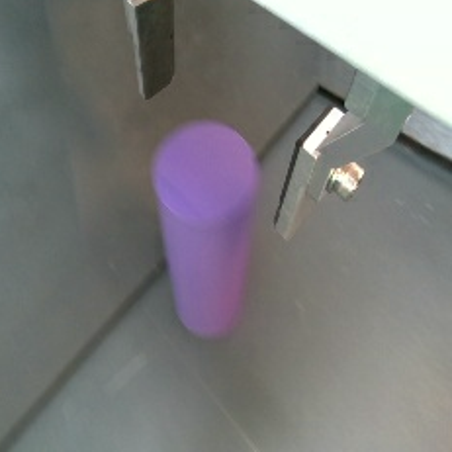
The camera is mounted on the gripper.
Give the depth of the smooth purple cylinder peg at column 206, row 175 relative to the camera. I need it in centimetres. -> 14.6
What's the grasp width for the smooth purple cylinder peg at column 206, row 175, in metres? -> 0.045
